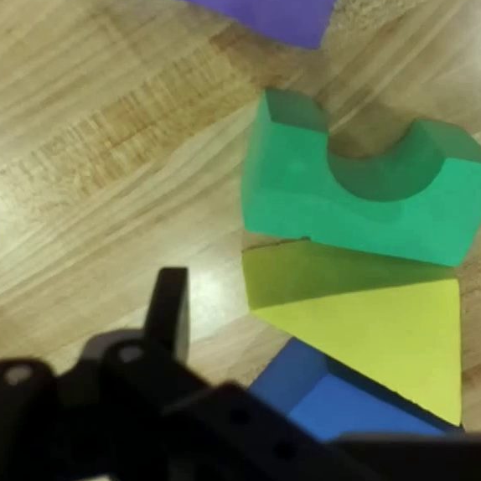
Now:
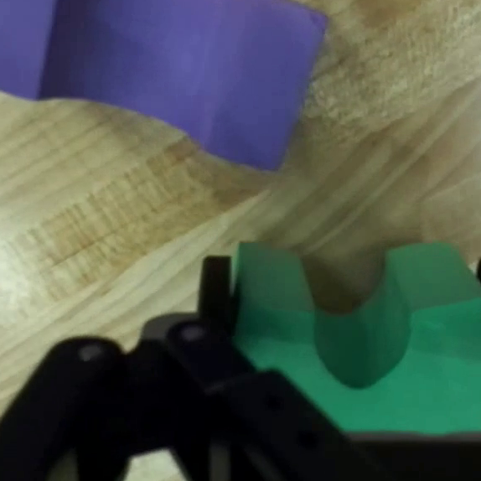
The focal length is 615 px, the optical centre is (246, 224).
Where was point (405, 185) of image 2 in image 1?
[415, 68]
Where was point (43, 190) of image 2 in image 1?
[104, 79]
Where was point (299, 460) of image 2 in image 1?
on the gripper
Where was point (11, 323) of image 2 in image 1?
[75, 200]
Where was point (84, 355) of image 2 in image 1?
on the gripper
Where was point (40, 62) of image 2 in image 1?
out of view
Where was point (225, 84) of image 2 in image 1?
out of view
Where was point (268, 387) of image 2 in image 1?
on the gripper
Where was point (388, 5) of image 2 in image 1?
out of view
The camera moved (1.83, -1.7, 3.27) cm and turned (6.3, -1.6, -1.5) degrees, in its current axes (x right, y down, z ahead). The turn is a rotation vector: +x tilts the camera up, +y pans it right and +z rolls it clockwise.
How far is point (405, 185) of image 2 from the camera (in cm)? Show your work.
Same point in image 1: (415, 68)
Lens distortion: small
Corrected for the turn = (415, 68) rotated by (-6.3, 1.6, 1.5) degrees = (433, 142)
Parallax in y = 142 − 185 = -43 px
Pixels from centre = 142 − 224 = -82 px
Depth = (focal length × move down − pixels from centre × move ahead) ÷ parallax = (615 × (-1.7) − (-82) × 3.27) ÷ (-43) = (-1045.5 − (-268.14)) ÷ (-43) = -777.36 ÷ (-43) = 18.1 cm
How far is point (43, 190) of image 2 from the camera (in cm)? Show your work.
Same point in image 1: (104, 79)
Lens distortion: small
Corrected for the turn = (104, 79) rotated by (-6.3, 1.6, 1.5) degrees = (127, 146)
Parallax in x = 127 − 43 = 84 px
Pixels from centre = 127 − 246 = -119 px
Depth = (focal length × move right − pixels from centre × move ahead) ÷ parallax = (615 × 1.83 − (-119) × 3.27) ÷ 84 = (1125.45 − (-389.13)) ÷ 84 = 1514.58 ÷ 84 = 18.0 cm
